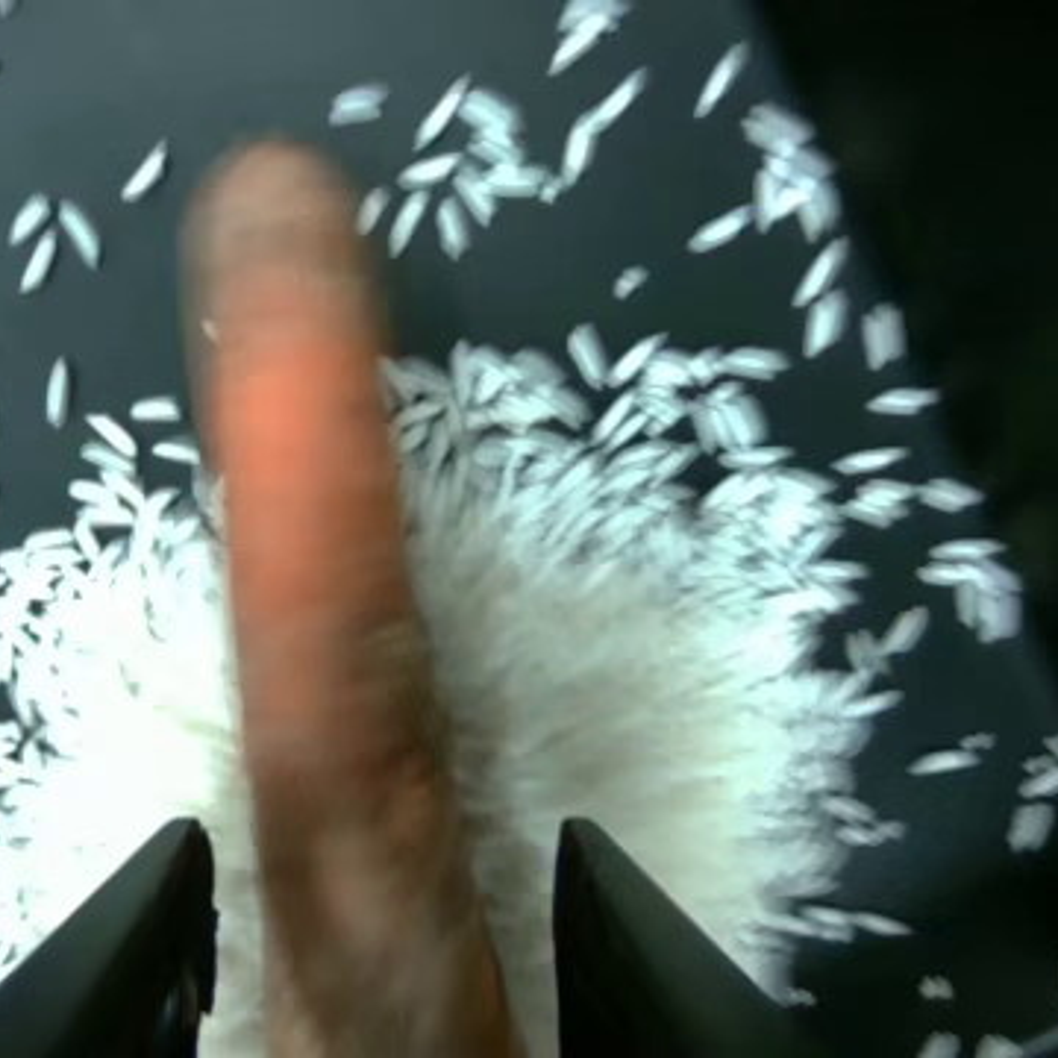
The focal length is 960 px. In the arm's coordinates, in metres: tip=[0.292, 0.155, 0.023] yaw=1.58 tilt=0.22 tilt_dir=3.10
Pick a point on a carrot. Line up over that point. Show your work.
Carrot: at (315, 559)
Going straight down, the gripper lands at: (380, 825)
Offset right in the picture ≈ -0.008 m
Offset up in the picture ≈ 0.028 m
Picture right, in the arm's axes = (cos(yaw), sin(yaw)) = (cos(1.58), sin(1.58)) = (-0.009, 1.000)
Picture up, in the arm's axes = (-sin(yaw), cos(yaw)) = (-1.000, -0.009)
Move = offset right · picture right + offset up · picture up = -0.008 · (-0.009, 1.000) + 0.028 · (-1.000, -0.009) = (-0.028, -0.008) m
New position = tip + move = (0.292, 0.155) + (-0.028, -0.008) = (0.264, 0.147) m
Distance to move = √((-0.028)² + (-0.008)²) = 0.029 m
Lined up before the move (within 0.02 m)? 0.029 ≥ 0.02, so no
